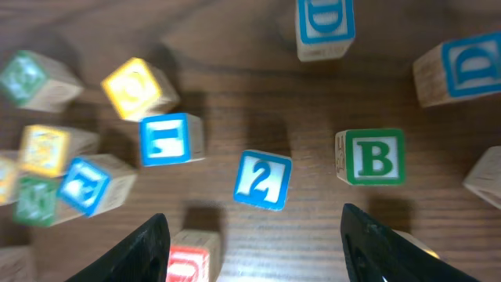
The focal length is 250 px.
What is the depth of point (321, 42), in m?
0.144
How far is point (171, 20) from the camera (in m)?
0.190
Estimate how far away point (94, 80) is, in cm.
19.8
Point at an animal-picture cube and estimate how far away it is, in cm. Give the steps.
Pixel: (41, 85)
Edge pixels: (16, 106), (58, 61)
Size in the image = sqrt((58 - 16)^2 + (106 - 61)^2) = 62 px
True size: about 4.4 cm
Distance = focal length * true size / size in the image = 250 * 4.4 / 62 = 17.7 cm
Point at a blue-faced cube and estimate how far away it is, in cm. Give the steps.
Pixel: (171, 131)
Edge pixels: (169, 114), (174, 163)
Size in the image = sqrt((174 - 169)^2 + (163 - 114)^2) = 49 px
True size: about 3.0 cm
Distance = focal length * true size / size in the image = 250 * 3.0 / 49 = 15.3 cm
